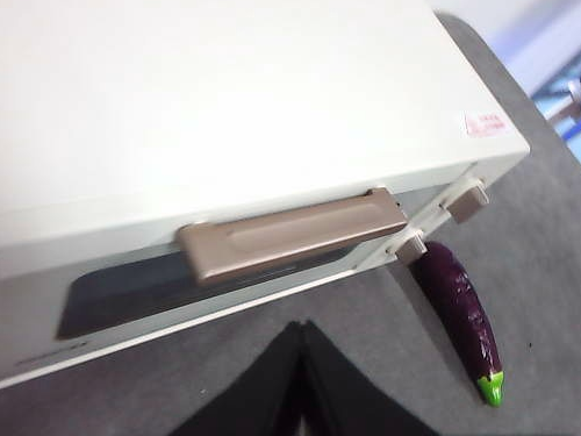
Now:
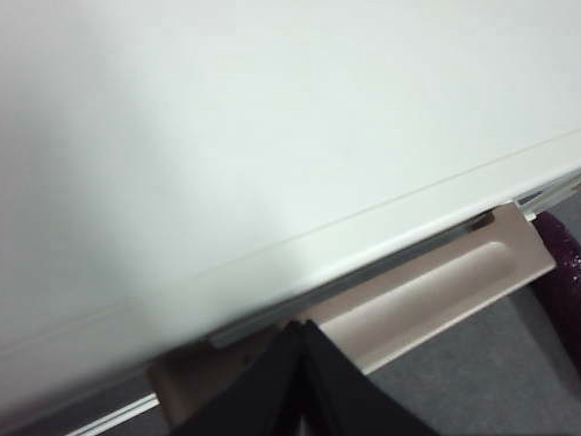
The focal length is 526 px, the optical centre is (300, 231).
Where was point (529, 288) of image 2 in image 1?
[428, 301]
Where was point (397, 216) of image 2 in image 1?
[313, 174]
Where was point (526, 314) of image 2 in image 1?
[425, 320]
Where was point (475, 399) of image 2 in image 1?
[382, 376]
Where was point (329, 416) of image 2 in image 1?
on the gripper
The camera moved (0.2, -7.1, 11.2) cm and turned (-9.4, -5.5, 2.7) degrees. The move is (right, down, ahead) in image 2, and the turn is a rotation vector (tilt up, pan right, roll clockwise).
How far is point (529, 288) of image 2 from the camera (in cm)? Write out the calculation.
Same point in image 1: (428, 301)
Lens distortion: small
Without the rotation = (428, 301) rotated by (9.4, 5.5, -2.7) degrees = (483, 208)
Parallax in y = 208 - 288 = -80 px
Pixels from centre = 208 - 231 = -23 px
Depth = (focal length * move down - pixels from centre * move ahead) / parallax = (526 * (-7.1) - (-23) * 11.2) / (-80) = (-3734.6 - (-257.6)) / (-80) = -3477 / (-80) = 43.5 cm
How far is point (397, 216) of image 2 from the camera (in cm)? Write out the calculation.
Same point in image 1: (313, 174)
Lens distortion: small
Without the rotation = (313, 174) rotated by (9.4, 5.5, -2.7) degrees = (360, 82)
Parallax in y = 82 - 216 = -134 px
Pixels from centre = 82 - 231 = -149 px
Depth = (focal length * move down - pixels from centre * move ahead) / parallax = (526 * (-7.1) - (-149) * 11.2) / (-134) = (-3734.6 - (-1668.8)) / (-134) = -2065.8 / (-134) = 15.4 cm
